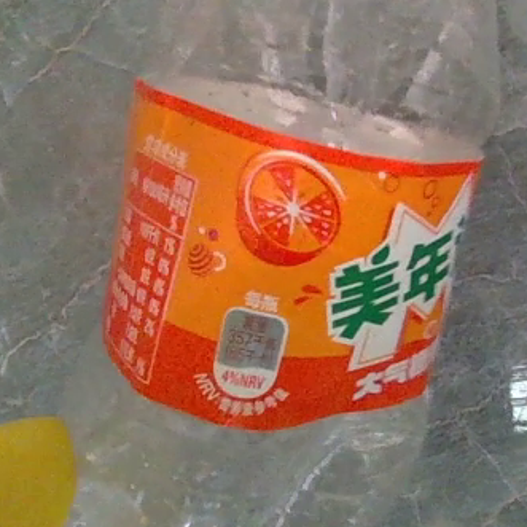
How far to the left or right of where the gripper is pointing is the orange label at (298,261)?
0.007 m to the left.

